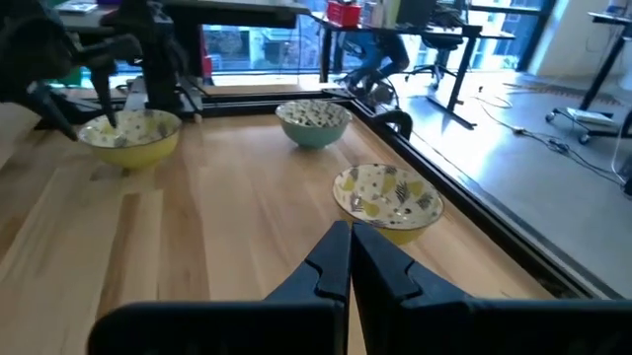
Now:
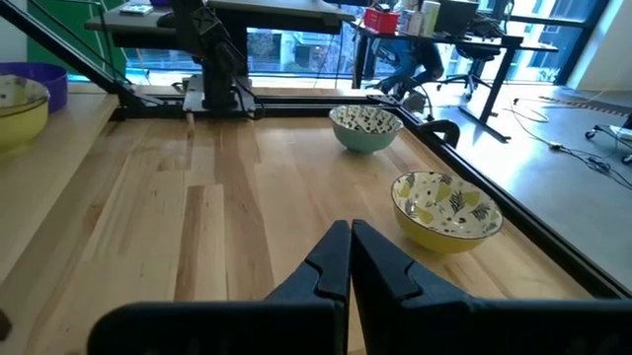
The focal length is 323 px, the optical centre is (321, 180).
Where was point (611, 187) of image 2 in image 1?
[570, 167]
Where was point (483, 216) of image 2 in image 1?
[426, 205]
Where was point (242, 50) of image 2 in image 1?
[192, 48]
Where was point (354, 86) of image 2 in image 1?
[321, 80]
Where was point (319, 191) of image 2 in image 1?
[265, 191]
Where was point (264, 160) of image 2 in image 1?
[209, 161]
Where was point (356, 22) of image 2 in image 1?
[318, 15]
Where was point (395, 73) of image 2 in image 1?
[362, 66]
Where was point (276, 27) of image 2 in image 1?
[228, 23]
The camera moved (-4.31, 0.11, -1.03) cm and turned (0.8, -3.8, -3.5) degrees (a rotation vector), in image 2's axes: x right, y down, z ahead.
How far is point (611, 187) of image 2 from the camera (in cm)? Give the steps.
Same point in image 1: (570, 167)
Lens distortion: small
Corrected for the turn = (570, 167) rotated by (-0.8, 3.8, 3.5) degrees = (606, 188)
Disparity in x = 606 - 611 = -5 px, too small to triangulate
Estimated depth: about 228.3 cm
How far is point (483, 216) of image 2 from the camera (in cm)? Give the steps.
Same point in image 1: (426, 205)
Lens distortion: small
Corrected for the turn = (426, 205) rotated by (-0.8, 3.8, 3.5) degrees = (448, 217)
Disparity in x = 448 - 483 = -35 px
Pixels from centre = 448 - 321 = 127 px
Depth = (focal length * move right - pixels from centre * move ahead) / disparity = (323 * (-4.31) - 127 * (-1.03)) / (-35) = (-1392.13 - (-130.81)) / (-35) = -1261.32 / (-35) = 36.0 cm
